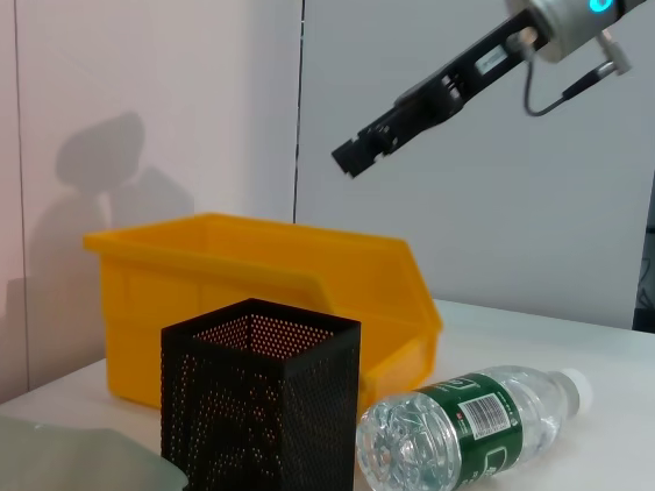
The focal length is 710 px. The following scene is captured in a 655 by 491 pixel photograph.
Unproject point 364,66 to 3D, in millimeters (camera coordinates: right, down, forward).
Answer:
(42, -203, 806)

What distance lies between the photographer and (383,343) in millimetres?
531

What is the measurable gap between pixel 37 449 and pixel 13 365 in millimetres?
208

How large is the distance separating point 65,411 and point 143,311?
91 millimetres

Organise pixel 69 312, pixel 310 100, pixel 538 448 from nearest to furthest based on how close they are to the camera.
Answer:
1. pixel 538 448
2. pixel 69 312
3. pixel 310 100

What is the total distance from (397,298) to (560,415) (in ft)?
0.468

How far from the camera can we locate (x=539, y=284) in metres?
0.780

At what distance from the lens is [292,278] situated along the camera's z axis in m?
0.414

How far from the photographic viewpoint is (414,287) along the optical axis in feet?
1.706

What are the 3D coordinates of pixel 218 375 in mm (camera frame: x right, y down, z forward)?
(-49, 58, 316)

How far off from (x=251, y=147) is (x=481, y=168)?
0.252 m

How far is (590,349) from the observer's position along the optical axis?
2.175ft

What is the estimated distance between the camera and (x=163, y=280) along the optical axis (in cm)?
46.2

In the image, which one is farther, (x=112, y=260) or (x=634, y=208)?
(x=634, y=208)

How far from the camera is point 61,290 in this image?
1.851ft

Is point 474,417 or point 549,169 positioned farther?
point 549,169

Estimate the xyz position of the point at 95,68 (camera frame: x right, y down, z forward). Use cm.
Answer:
(-18.2, -14.0, 56.5)

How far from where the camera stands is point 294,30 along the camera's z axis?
819 millimetres

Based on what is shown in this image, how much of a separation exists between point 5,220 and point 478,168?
0.483 meters

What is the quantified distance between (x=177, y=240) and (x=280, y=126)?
298 millimetres

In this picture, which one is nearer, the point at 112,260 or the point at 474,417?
the point at 474,417

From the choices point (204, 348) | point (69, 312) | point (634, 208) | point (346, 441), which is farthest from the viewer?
point (634, 208)

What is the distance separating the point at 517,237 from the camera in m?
0.778
